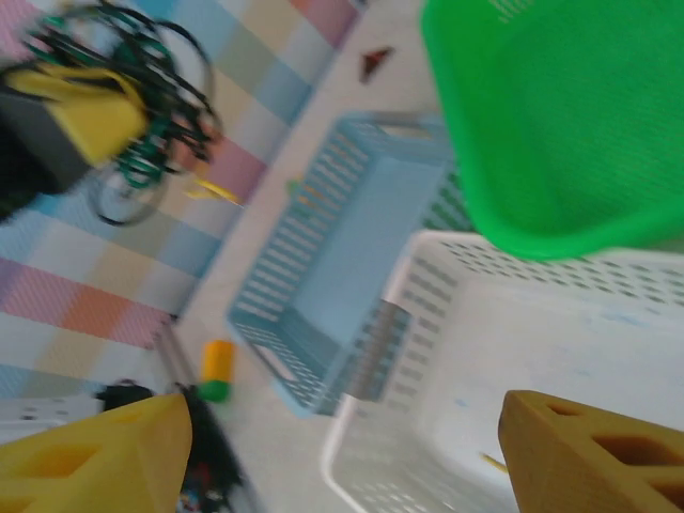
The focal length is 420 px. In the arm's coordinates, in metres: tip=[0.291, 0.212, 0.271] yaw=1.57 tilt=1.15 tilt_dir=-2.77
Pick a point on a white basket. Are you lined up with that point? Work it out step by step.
White basket: pixel (588, 331)
Where the gripper would land, going straight down: (603, 481)
Offset right in the image ≈ 0.019 m, ignoring height (the point only appears left of the landing spot because of the viewpoint)
Offset up in the image ≈ 0.095 m
Image right, in the arm's axes = (cos(yaw), sin(yaw)) = (cos(1.57), sin(1.57)) = (0.001, 1.000)
Image up, in the arm's axes = (-sin(yaw), cos(yaw)) = (-1.000, 0.001)
Move = offset right × image right + offset up × image up = 0.019 × (0.001, 1.000) + 0.095 × (-1.000, 0.001) = (-0.095, 0.019) m
New position = tip + move = (0.291, 0.212) + (-0.095, 0.019) = (0.196, 0.231) m
Length of the move = √((-0.095)² + 0.019²) = 0.097 m
Lined up (within 0.02 m)? 0.097 ≥ 0.02, so no
